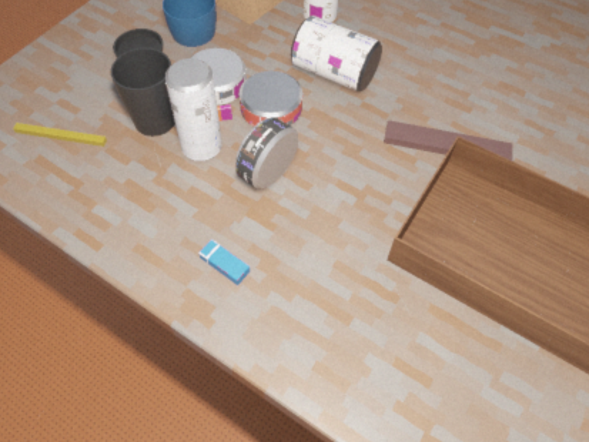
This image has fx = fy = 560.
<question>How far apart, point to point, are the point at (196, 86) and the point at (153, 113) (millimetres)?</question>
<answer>112</answer>
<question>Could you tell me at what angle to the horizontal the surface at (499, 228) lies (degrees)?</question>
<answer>0</answer>
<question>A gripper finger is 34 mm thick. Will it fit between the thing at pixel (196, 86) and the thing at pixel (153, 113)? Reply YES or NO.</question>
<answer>NO</answer>
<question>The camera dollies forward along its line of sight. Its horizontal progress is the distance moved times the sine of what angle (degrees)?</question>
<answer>30</answer>
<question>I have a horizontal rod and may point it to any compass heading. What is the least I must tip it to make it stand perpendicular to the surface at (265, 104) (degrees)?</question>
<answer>89</answer>
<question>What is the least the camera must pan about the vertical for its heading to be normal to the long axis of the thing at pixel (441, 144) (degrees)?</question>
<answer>13</answer>
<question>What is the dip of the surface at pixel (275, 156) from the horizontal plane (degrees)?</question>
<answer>89</answer>
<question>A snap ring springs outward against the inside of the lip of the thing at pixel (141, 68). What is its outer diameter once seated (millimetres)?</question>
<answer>68</answer>
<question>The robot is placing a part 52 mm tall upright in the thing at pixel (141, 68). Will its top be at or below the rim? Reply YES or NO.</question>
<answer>YES</answer>
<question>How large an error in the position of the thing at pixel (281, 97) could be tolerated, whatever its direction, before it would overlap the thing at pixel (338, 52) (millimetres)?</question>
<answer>28</answer>
